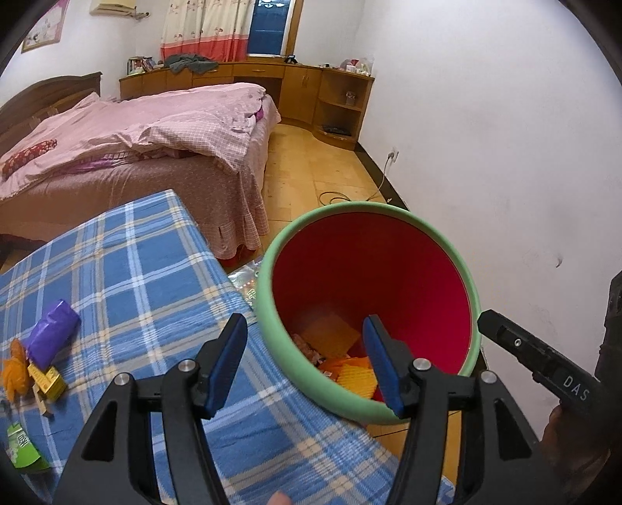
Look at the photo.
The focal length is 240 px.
distance camera to point column 273, row 326 - 16 centimetres
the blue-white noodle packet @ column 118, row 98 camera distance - not in this picture
line length point column 268, row 197 to the worktop @ column 128, row 271 - 123 centimetres
bed visible - yes
